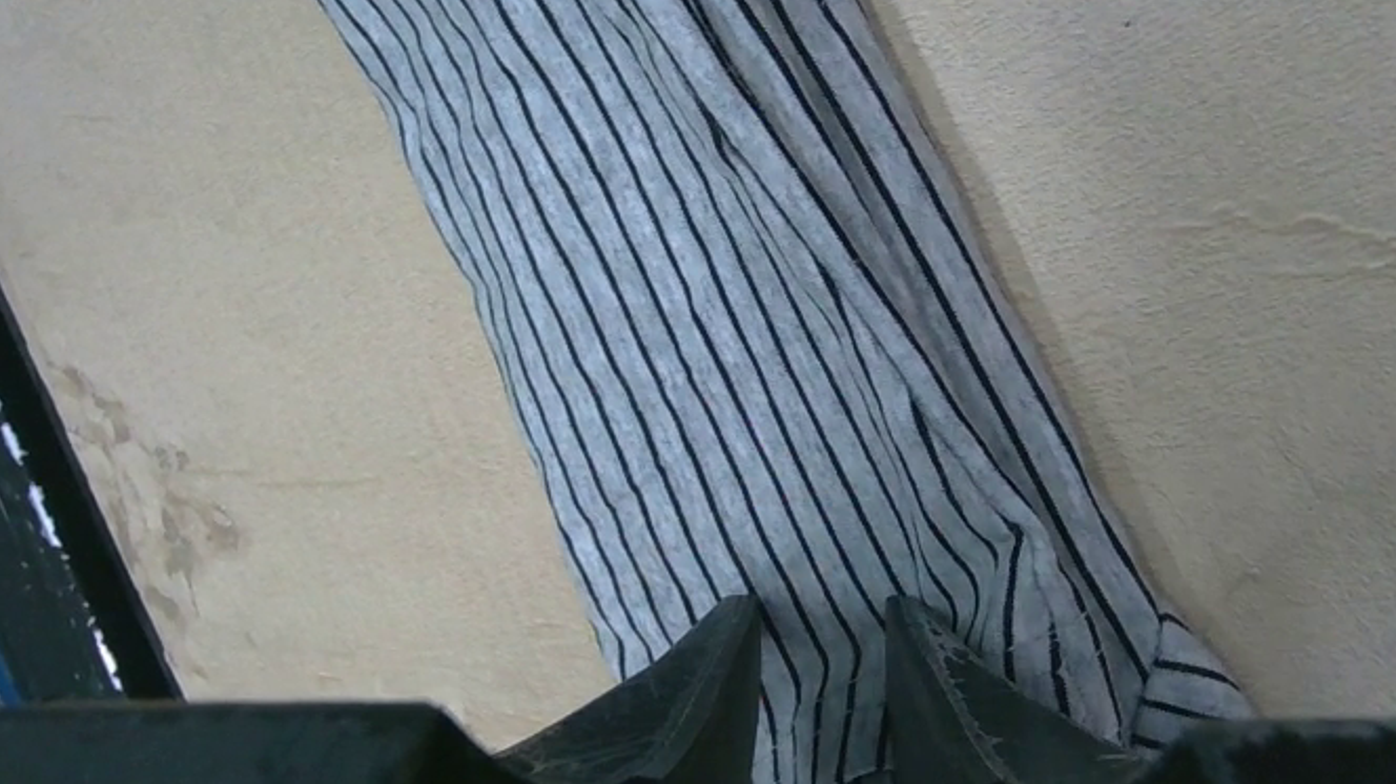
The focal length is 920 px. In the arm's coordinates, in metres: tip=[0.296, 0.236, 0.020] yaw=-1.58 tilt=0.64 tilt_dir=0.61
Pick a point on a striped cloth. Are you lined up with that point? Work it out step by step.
Striped cloth: at (806, 450)
Going straight down, the gripper lands at: (838, 590)
Gap right in the image ≈ -0.005 m
Gap up in the image ≈ 0.024 m
Image right, in the arm's axes = (cos(yaw), sin(yaw)) = (cos(-1.58), sin(-1.58)) = (-0.009, -1.000)
Image up, in the arm's axes = (-sin(yaw), cos(yaw)) = (1.000, -0.009)
Move = gap right * image right + gap up * image up = -0.005 * (-0.009, -1.000) + 0.024 * (1.000, -0.009) = (0.024, 0.005) m
New position = tip + move = (0.296, 0.236) + (0.024, 0.005) = (0.320, 0.241) m
Length of the move = sqrt(0.024^2 + 0.005^2) = 0.025 m
Lined up (within 0.02 m)? 0.025 >= 0.02, so no
